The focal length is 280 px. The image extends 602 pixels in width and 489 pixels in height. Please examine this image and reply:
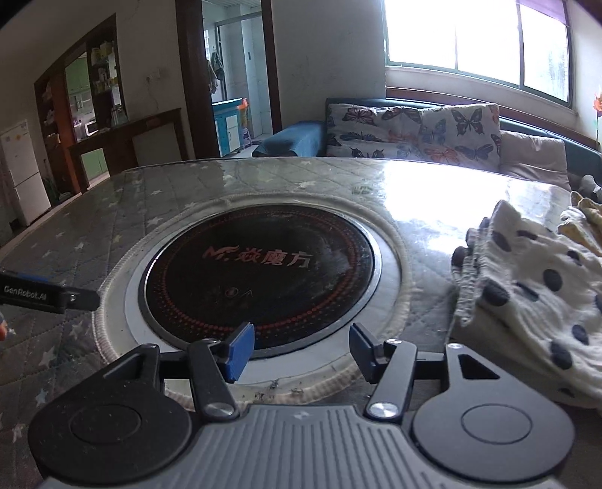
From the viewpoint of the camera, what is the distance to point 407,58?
6.157ft

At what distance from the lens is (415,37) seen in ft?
5.692

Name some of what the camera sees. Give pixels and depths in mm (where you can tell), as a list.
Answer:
- window (478,41)
- butterfly cushion (414,128): 1450 mm
- yellowish cloth (583,222)
- cooktop (260,275): 244 mm

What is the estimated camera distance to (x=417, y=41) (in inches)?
68.95

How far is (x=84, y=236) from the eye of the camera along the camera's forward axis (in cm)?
34.1

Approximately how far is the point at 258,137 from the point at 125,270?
3.958 meters

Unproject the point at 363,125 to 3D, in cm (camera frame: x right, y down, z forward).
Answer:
(36.5, -82.0, 152.5)

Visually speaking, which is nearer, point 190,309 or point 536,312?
point 536,312

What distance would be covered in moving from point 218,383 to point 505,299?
5.50 inches

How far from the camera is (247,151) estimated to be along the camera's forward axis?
127.21 inches

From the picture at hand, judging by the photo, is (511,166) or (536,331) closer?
(536,331)

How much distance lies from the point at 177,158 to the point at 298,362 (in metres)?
2.565

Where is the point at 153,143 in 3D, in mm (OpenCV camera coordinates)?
(-1377, -1082, 2136)

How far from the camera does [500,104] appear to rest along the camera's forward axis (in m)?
1.714

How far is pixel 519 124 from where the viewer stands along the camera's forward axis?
1314 millimetres

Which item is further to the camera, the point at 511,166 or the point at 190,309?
the point at 511,166

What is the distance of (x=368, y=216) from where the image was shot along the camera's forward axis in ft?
1.031

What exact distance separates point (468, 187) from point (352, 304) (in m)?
0.326
